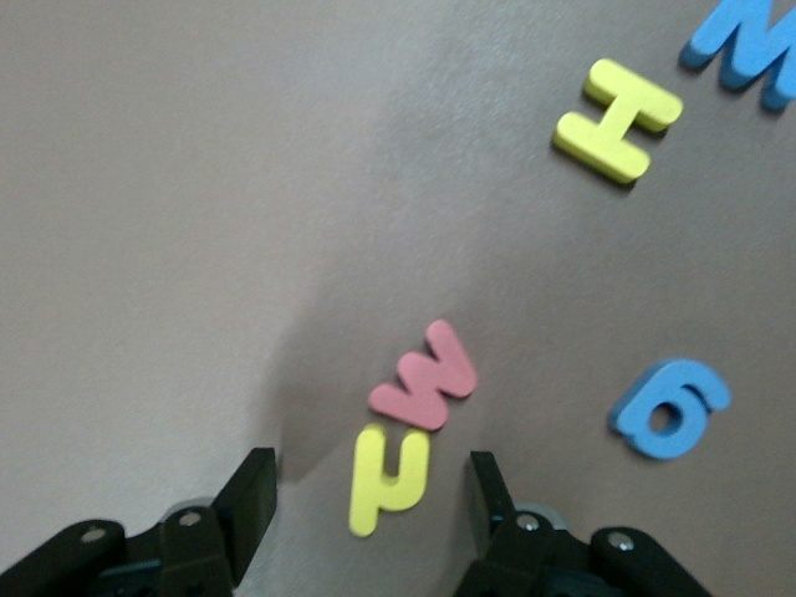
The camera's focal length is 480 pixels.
For the tool tip to get to the blue foam letter at (680, 384), move it 98 mm to the right, 38 mm up and 10 mm back.
